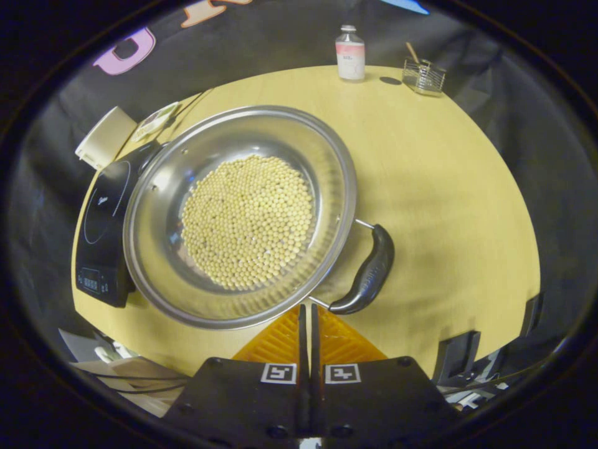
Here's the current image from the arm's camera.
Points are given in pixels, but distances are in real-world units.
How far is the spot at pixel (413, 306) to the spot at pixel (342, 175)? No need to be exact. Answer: 17 centimetres
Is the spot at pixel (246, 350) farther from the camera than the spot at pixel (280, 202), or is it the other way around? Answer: the spot at pixel (280, 202)
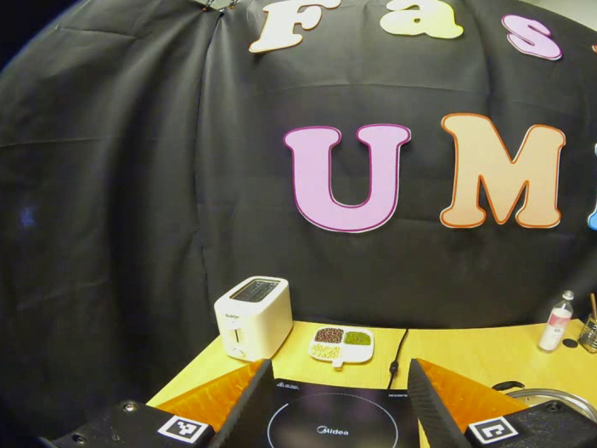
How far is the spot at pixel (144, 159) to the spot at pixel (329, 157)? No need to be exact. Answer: 52 centimetres
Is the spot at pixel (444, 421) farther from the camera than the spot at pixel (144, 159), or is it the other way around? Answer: the spot at pixel (144, 159)
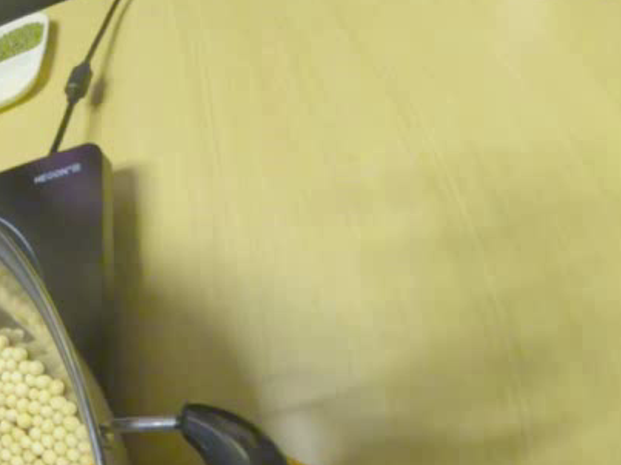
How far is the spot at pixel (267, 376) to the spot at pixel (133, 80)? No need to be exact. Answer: 25 centimetres
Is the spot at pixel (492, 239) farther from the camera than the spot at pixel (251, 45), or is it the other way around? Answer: the spot at pixel (251, 45)
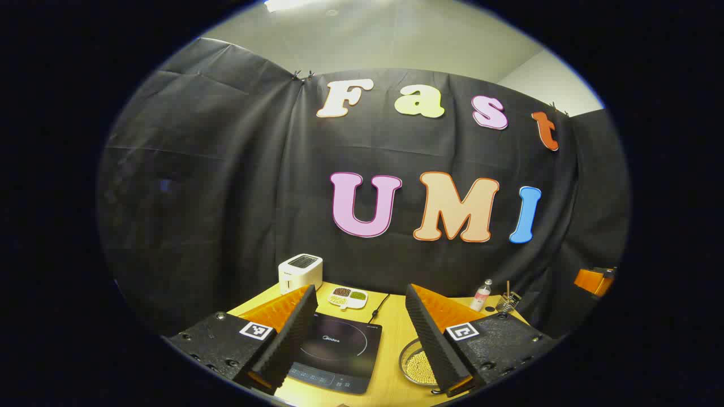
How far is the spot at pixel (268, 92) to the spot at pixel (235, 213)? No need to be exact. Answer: 75 centimetres
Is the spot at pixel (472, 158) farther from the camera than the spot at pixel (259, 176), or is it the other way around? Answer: the spot at pixel (259, 176)
